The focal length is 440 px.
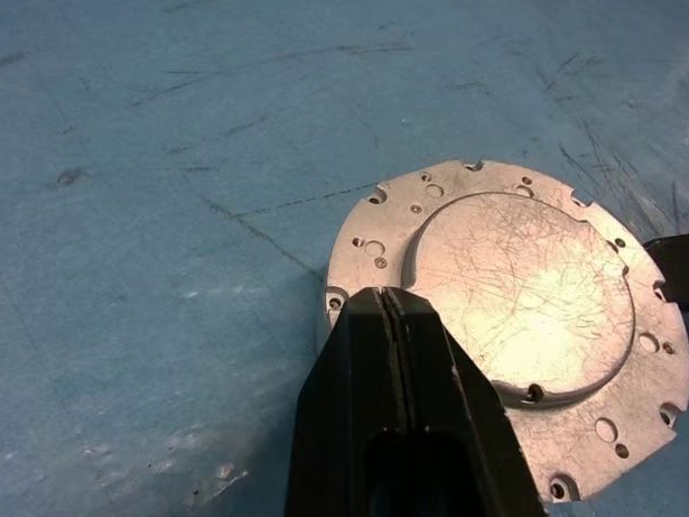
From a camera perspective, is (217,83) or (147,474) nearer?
(147,474)

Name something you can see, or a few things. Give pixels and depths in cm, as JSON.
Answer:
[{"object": "lid", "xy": [523, 317], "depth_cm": 10.5}]

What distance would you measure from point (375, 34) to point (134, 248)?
0.597 feet

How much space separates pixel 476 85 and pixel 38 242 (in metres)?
0.219

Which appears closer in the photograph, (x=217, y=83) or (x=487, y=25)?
(x=217, y=83)

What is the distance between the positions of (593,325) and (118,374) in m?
0.129

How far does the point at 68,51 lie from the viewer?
19.0 cm

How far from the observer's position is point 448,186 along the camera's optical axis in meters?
0.132

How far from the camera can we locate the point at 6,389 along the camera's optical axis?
4.65 inches

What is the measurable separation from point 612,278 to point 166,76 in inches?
7.42

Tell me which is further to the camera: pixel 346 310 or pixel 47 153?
pixel 47 153

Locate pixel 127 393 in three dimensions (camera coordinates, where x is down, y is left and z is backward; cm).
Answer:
(3.9, 6.2, -12.4)

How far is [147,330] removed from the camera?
0.439ft

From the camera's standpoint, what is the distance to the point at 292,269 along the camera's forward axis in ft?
0.506

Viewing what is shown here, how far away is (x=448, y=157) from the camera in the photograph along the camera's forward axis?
20.7 cm

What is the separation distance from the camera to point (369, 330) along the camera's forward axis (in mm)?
78

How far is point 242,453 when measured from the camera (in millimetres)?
122

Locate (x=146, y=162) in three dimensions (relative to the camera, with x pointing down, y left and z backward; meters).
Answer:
(-0.036, 0.075, -0.167)
